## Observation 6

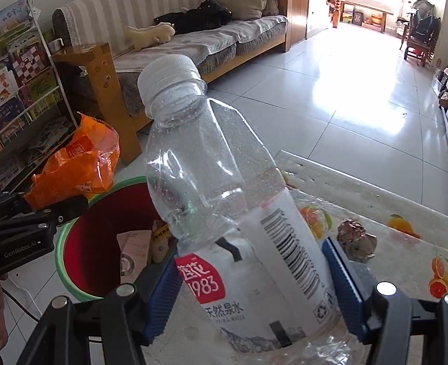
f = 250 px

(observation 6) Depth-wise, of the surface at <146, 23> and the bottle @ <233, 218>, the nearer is the bottle @ <233, 218>.
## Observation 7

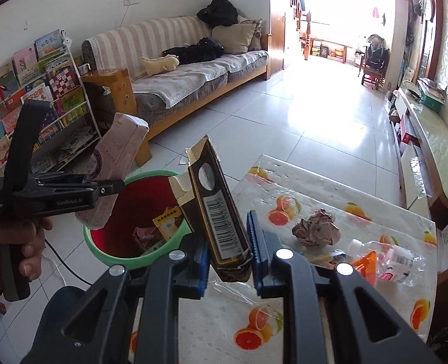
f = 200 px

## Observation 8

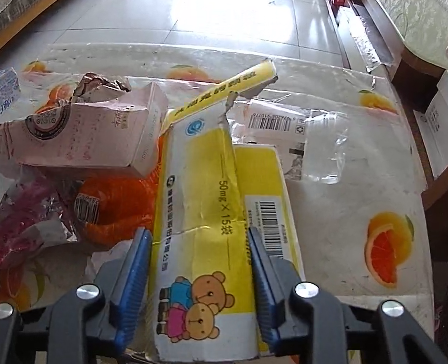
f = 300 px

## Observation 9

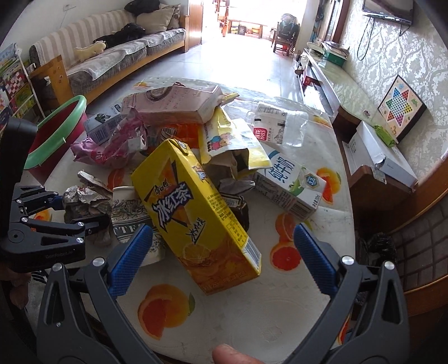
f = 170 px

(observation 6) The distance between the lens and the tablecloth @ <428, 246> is 0.3 meters.
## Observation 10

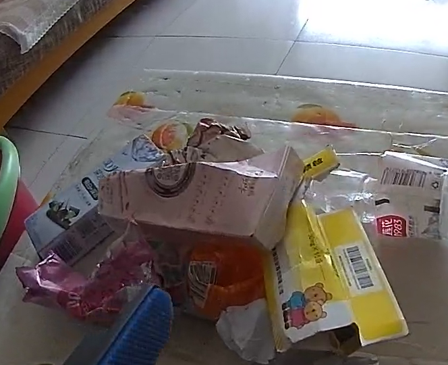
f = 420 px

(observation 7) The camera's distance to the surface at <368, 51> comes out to 1.9 meters.
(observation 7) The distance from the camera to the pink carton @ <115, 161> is 0.2 meters.
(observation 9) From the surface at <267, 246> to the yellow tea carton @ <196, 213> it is 0.1 meters.
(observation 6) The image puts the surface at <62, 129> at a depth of 1.3 meters.
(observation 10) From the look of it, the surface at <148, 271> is 0.3 meters from the camera.
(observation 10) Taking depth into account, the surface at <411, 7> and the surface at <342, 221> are 1.5 meters apart.
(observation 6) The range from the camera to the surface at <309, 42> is 2.4 meters.
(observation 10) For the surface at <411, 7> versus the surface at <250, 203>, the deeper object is the surface at <411, 7>.
